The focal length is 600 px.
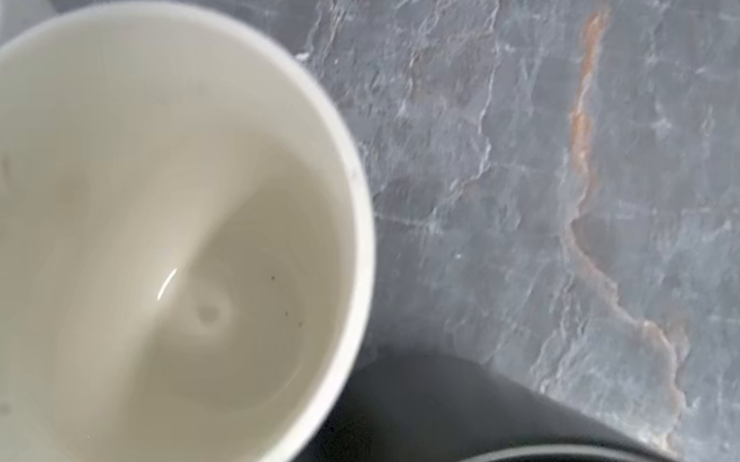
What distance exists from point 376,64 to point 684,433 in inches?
5.63

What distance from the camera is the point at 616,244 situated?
0.661 ft

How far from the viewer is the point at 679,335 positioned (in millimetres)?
195

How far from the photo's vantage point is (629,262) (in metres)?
0.200

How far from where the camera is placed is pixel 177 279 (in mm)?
177

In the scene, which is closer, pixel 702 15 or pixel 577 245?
pixel 577 245

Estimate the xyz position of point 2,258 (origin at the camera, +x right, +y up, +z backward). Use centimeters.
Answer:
(-7.1, -0.5, -10.7)

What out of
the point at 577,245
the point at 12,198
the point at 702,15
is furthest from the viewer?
the point at 702,15

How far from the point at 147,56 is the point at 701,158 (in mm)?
175

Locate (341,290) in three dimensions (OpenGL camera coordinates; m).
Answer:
(-0.005, -0.009, -0.094)

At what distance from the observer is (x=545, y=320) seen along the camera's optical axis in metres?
0.194

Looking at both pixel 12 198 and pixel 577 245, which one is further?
pixel 577 245

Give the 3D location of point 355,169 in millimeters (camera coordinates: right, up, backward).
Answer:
(-3, 9, -94)

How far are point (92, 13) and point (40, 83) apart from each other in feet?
0.053

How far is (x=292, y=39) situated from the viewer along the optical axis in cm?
21.5

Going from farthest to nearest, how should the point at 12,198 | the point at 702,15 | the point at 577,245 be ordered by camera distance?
the point at 702,15
the point at 577,245
the point at 12,198

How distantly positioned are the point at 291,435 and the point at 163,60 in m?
0.067

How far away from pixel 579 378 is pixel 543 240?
41mm

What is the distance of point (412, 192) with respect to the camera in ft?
0.665

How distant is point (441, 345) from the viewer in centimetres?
19.1

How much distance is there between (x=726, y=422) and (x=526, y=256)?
71 millimetres

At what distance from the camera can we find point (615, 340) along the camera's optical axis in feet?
0.637
